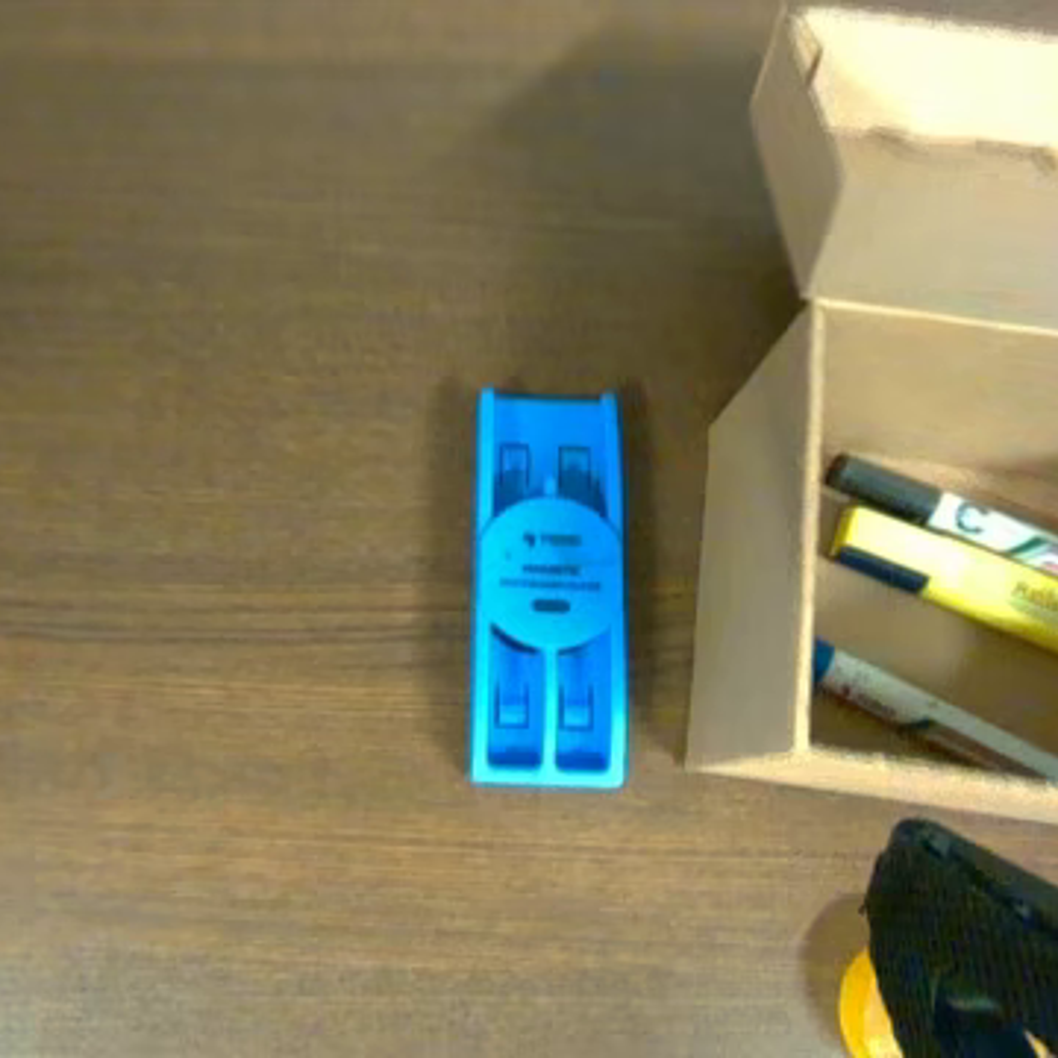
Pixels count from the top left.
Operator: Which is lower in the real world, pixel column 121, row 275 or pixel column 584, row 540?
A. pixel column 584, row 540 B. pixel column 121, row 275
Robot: B
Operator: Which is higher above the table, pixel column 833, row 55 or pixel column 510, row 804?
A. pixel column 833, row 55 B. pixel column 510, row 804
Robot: A
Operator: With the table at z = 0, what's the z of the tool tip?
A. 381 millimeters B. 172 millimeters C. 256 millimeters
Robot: C
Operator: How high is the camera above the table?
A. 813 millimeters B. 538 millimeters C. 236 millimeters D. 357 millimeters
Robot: D
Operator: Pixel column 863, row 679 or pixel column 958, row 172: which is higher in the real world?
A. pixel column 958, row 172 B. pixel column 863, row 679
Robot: A
